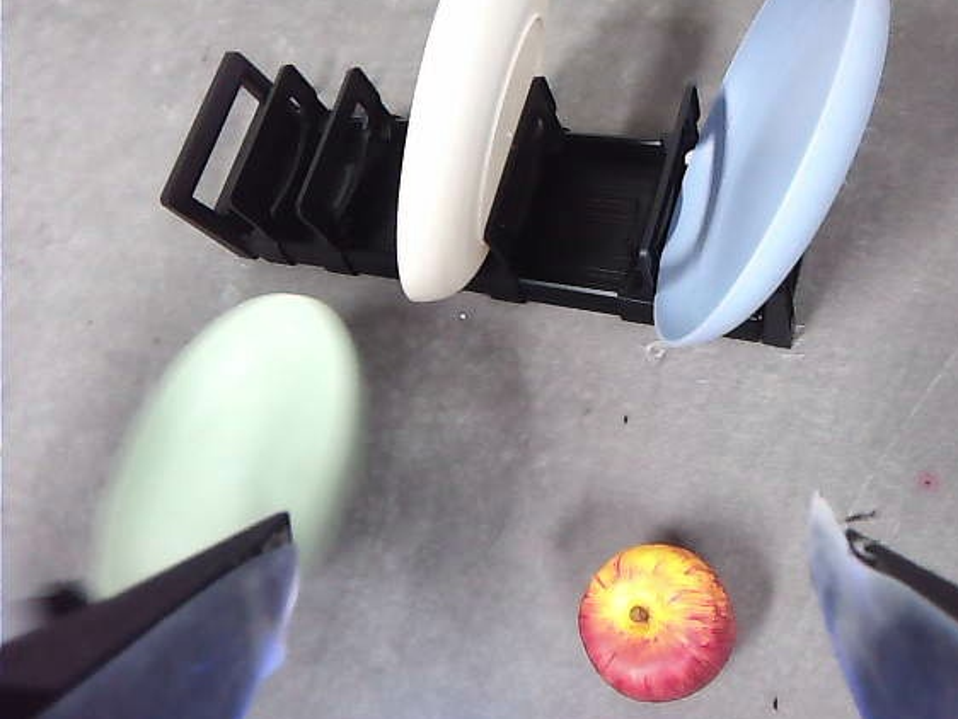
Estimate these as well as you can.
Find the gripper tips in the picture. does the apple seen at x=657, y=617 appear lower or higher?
Lower
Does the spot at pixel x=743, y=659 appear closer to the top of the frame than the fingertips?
No
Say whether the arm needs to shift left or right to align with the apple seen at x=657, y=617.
Right
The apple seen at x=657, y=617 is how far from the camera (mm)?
346 mm
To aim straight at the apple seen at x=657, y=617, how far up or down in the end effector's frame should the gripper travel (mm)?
Down by 150 mm
